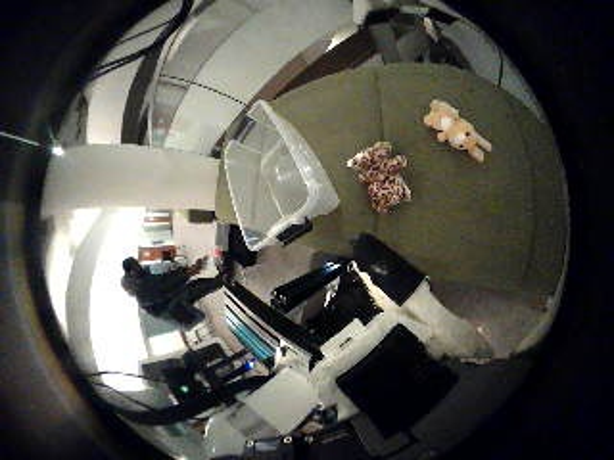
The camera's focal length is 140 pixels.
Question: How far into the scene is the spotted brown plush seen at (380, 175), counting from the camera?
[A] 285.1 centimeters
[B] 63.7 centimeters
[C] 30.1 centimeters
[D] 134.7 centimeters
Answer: C

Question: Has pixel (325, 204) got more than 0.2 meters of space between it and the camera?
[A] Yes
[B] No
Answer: A

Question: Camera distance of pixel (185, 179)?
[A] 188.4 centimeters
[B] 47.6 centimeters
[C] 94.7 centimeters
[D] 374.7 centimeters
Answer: C

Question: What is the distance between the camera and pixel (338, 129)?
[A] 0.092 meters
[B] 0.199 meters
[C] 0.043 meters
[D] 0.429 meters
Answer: D

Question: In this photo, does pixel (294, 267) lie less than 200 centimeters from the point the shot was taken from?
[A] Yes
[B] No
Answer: A

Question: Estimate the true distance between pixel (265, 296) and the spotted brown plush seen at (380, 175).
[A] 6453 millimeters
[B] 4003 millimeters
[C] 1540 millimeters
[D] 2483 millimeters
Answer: C

